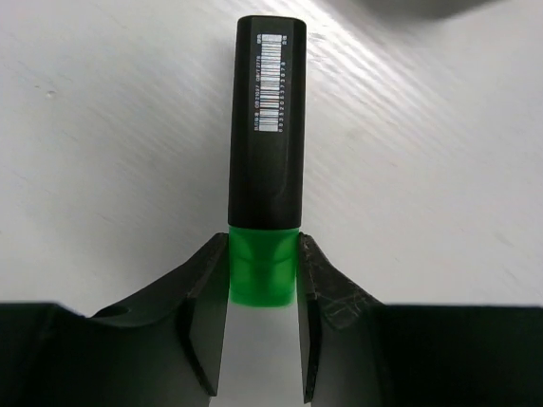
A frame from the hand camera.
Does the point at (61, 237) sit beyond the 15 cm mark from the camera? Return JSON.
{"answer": true}
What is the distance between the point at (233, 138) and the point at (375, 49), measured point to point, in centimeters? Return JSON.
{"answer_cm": 8.7}
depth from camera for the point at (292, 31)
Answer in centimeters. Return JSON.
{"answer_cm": 12.2}
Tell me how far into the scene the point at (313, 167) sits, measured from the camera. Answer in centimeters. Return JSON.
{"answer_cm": 18.5}
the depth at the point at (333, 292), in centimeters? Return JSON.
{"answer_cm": 8.7}
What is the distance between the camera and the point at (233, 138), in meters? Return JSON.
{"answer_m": 0.131}
